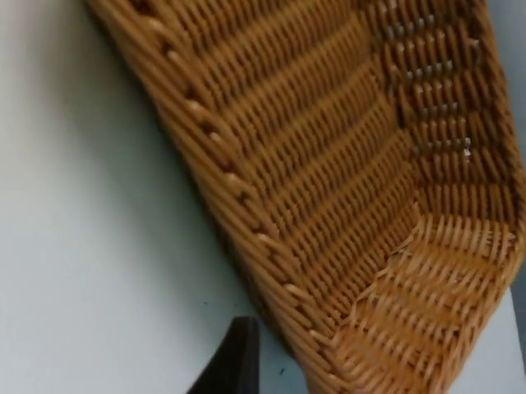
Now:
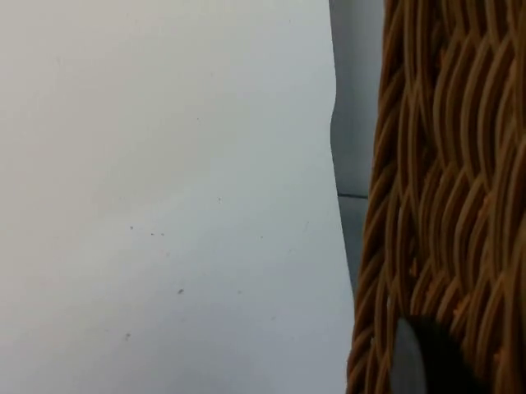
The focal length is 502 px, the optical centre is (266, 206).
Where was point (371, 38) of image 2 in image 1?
out of view
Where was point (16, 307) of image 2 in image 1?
out of view
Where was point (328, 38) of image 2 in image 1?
out of view
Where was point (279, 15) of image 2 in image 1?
out of view
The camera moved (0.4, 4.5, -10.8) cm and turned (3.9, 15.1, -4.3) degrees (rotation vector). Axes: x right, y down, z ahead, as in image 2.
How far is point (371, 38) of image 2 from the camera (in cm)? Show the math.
In image 1: out of view, so can't triangulate
Depth by eye ~ 55.1 cm
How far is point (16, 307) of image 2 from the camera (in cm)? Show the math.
In image 1: out of view, so can't triangulate
Depth by eye ~ 28.2 cm
